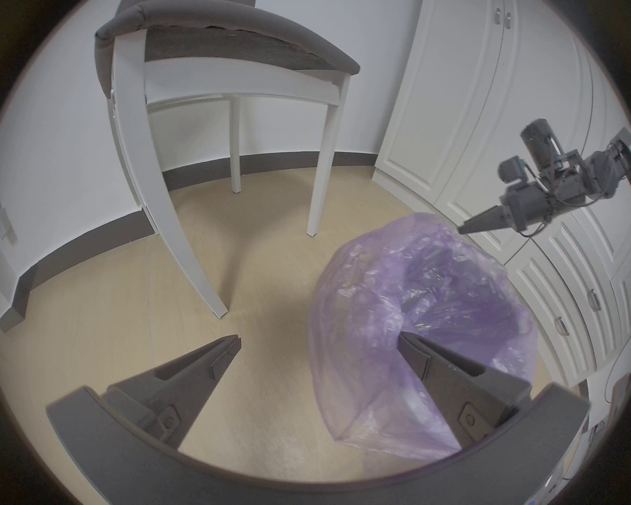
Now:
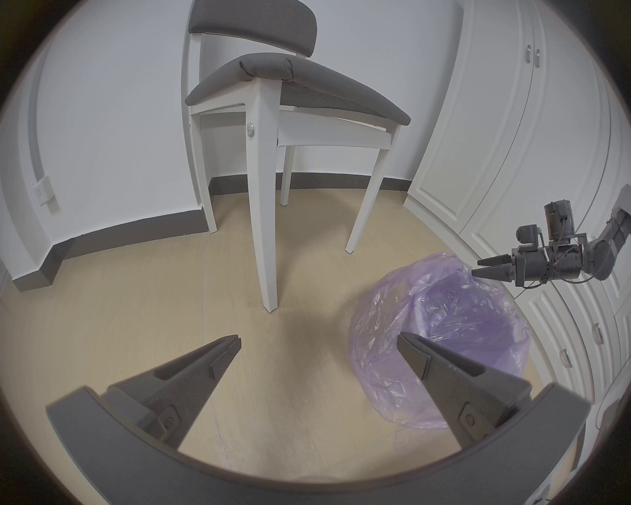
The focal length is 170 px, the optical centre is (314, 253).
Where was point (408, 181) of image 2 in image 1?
[375, 155]
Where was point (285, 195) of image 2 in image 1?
[237, 181]
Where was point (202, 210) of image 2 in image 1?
[143, 211]
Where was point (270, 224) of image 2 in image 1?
[166, 211]
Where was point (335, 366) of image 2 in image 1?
[301, 373]
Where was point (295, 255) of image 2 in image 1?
[248, 247]
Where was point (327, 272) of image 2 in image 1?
[285, 261]
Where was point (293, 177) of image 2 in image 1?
[243, 160]
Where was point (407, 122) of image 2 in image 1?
[356, 71]
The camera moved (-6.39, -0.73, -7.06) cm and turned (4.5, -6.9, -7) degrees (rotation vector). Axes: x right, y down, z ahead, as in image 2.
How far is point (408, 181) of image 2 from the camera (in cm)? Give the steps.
In image 1: (375, 155)
Lens distortion: too large to triangulate
Depth by eye ≈ 113.8 cm
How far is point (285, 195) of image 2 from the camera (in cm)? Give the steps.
In image 1: (237, 181)
Lens distortion: too large to triangulate
Depth by eye ≈ 70.8 cm
